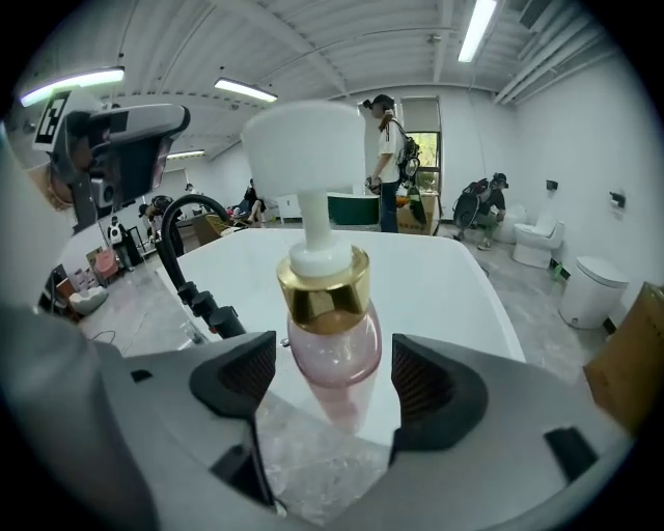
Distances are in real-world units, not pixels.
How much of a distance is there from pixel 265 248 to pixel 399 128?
4.741ft

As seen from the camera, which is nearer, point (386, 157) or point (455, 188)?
point (386, 157)

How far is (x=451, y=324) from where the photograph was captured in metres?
0.301

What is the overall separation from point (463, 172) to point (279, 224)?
4.229m

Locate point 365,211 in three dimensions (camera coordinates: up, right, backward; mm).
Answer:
(926, 627, -2780)

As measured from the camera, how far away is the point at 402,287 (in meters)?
0.453

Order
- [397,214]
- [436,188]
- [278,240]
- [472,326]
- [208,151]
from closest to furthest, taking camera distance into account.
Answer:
[472,326], [278,240], [397,214], [436,188], [208,151]

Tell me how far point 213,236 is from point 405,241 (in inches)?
81.47

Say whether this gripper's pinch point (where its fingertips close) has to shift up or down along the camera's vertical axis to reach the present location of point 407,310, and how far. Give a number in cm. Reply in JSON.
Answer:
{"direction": "down", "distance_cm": 8.0}

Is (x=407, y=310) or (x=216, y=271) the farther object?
(x=216, y=271)

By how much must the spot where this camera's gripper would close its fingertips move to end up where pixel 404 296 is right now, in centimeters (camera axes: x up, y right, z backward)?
(-4.9, 21.8, -32.2)

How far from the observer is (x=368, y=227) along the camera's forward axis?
2769 millimetres

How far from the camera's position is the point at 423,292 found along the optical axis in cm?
40.6

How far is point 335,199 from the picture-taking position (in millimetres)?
2831

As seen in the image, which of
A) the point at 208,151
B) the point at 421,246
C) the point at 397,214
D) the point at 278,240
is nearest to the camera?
the point at 421,246

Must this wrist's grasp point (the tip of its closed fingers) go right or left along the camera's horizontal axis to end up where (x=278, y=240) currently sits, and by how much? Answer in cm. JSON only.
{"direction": "left", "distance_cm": 31.4}

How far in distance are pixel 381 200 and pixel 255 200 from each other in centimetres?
322.6

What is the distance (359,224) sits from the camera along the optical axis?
297.3cm

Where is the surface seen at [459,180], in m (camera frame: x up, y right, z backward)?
(1.484, 2.352, -2.236)

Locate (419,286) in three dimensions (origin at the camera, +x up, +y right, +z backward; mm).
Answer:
(-76, 262, -429)

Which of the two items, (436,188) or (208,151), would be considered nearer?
(436,188)

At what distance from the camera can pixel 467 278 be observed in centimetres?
37.5

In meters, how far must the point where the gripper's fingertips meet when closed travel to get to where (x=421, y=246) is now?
0.615

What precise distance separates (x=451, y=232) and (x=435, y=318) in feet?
8.670

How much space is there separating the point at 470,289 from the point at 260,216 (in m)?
4.016

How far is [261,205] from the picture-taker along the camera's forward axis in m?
3.607

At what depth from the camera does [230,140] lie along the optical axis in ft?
11.893
